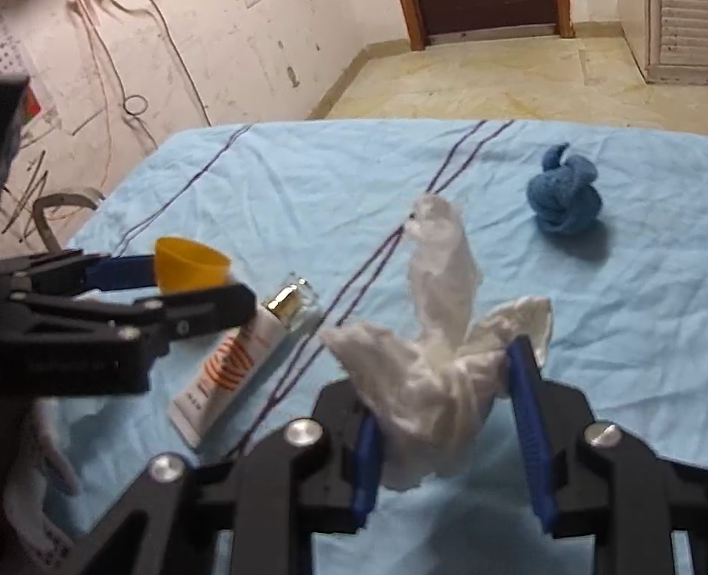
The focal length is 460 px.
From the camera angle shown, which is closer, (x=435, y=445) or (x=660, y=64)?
(x=435, y=445)

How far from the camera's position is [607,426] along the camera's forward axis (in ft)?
0.245

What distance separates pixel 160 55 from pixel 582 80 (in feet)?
5.398

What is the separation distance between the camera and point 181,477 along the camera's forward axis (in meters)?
0.074

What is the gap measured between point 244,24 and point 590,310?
1.741 meters

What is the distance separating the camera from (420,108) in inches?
72.46

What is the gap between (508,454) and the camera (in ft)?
0.445

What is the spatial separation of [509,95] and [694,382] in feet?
6.070

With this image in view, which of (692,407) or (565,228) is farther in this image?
(565,228)

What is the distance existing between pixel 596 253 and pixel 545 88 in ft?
5.980

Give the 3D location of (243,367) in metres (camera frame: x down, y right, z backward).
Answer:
(0.034, -0.048, -0.188)

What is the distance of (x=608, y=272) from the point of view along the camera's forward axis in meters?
0.164

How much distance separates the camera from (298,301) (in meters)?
0.203

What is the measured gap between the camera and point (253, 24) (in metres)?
1.533

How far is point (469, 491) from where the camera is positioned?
133mm

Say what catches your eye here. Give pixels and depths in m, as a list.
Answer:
- crumpled white tissue (443,368): 0.100 m

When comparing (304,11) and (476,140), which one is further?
(304,11)

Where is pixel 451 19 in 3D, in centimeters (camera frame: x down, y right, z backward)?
(-146.8, 48.0, -215.1)
